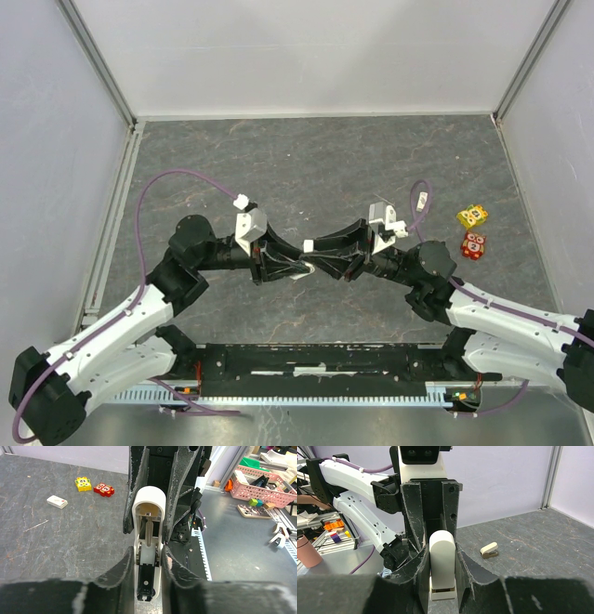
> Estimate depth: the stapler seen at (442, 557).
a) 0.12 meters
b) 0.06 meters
a)
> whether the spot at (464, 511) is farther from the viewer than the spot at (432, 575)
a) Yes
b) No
a)
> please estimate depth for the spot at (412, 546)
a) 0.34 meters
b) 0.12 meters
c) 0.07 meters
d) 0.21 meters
d)
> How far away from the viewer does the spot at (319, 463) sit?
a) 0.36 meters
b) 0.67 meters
a)
